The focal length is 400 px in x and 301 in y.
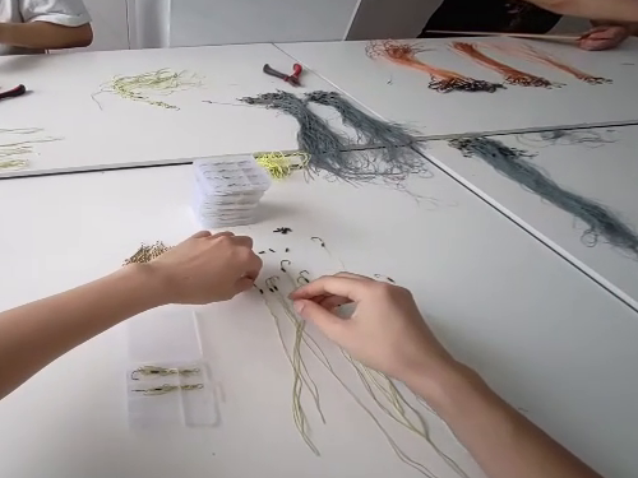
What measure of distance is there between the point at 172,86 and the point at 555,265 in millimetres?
694

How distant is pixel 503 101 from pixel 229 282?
2.644ft

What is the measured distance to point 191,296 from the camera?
29.5 centimetres

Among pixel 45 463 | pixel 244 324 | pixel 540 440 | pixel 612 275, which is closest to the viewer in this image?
pixel 45 463

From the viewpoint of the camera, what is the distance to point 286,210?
1.751 ft

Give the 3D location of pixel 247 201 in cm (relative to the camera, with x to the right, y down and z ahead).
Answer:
(-7.5, -5.4, 44.0)

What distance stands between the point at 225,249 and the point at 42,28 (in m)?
0.881

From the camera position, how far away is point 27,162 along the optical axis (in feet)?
1.487

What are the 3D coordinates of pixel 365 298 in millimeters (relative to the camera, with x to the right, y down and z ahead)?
(32, 59, 326)

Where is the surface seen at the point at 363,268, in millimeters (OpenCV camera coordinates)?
(43, 44, 481)

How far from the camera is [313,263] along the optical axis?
1.538ft

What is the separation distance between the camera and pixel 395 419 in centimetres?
34.6

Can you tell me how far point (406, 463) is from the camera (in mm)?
318

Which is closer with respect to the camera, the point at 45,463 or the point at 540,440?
the point at 45,463

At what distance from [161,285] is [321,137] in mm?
494

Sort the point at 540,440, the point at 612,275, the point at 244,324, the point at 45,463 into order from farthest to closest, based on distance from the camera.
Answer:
the point at 612,275, the point at 244,324, the point at 540,440, the point at 45,463

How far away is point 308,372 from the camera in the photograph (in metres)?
0.355

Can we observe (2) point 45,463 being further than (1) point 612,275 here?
No

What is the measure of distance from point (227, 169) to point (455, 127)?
505 millimetres

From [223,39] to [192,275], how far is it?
3.398ft

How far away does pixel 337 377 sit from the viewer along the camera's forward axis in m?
0.359

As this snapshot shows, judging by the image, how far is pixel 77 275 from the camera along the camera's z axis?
1.353 ft

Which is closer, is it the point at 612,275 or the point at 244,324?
the point at 244,324
